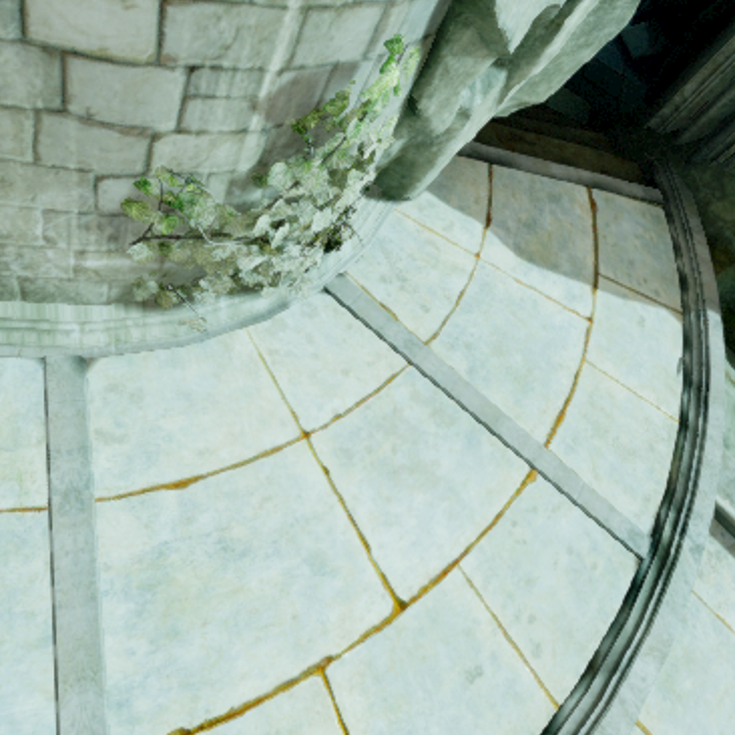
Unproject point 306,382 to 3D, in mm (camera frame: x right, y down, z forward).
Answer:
(-452, 91, 5268)

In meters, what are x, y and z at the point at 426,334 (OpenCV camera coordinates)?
(0.56, -0.32, 5.85)

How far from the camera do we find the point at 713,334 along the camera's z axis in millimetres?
6993

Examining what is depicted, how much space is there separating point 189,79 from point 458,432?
357 centimetres

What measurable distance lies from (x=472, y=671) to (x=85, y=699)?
245 cm

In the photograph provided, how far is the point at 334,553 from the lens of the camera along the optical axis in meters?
4.83

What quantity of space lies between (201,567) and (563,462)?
3.13 meters

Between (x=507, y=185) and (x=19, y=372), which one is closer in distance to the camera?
(x=19, y=372)

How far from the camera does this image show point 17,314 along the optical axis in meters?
4.57

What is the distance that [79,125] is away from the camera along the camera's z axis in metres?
3.16

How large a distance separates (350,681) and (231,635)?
2.75ft

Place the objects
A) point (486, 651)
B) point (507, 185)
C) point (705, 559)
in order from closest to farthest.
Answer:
point (486, 651)
point (705, 559)
point (507, 185)

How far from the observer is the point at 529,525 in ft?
17.8

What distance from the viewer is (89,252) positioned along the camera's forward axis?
4.15 meters

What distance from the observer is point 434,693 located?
469 centimetres

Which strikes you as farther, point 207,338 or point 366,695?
point 207,338

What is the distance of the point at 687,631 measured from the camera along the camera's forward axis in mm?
5654

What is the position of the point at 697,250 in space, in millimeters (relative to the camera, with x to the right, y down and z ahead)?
(4199, -1487, 7548)

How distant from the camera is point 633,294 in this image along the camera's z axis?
706 cm

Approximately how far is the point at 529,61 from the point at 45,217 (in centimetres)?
346

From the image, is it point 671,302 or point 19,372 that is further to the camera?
point 671,302

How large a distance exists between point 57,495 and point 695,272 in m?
6.96

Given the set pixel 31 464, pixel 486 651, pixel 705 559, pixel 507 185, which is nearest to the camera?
pixel 31 464
